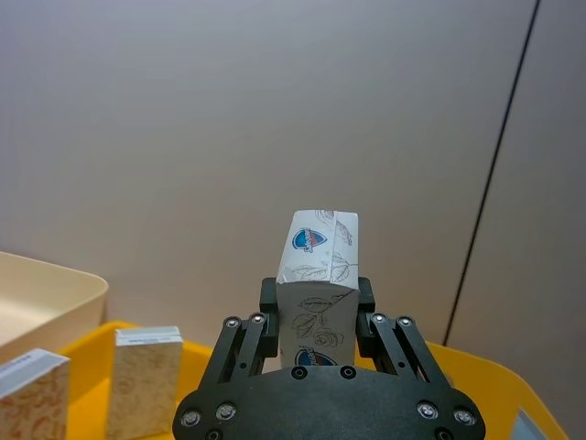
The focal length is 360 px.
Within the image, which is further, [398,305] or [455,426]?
[398,305]

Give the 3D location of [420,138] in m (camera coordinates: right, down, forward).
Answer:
(0.146, -0.094, 0.415)

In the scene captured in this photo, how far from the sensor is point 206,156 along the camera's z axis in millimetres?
468

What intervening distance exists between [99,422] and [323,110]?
16.38 inches

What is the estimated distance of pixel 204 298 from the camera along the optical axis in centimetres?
49.5

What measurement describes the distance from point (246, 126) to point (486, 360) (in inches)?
15.83

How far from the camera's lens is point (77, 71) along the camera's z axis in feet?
1.61

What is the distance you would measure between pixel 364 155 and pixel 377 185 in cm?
3.9

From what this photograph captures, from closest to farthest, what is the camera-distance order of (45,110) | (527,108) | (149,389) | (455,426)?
(455,426) < (149,389) < (527,108) < (45,110)

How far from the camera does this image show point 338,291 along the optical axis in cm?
15.0

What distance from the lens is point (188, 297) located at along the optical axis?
0.50 metres

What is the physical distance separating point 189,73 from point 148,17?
9.2 centimetres

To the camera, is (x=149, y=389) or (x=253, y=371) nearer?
(x=253, y=371)

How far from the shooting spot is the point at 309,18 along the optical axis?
0.42 metres

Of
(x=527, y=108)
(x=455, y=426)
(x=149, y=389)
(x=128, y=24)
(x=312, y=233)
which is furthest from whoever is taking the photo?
(x=128, y=24)

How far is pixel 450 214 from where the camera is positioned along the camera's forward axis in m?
0.42

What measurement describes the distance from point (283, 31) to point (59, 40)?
0.32 m

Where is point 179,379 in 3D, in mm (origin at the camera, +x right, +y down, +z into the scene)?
(-130, 182, 407)

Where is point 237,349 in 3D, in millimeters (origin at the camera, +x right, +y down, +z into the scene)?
(-23, 52, 143)

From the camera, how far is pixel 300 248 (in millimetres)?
164

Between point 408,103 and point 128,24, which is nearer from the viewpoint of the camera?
point 408,103

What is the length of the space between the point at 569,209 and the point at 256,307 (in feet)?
1.27

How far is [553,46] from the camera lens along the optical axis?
1.240 feet
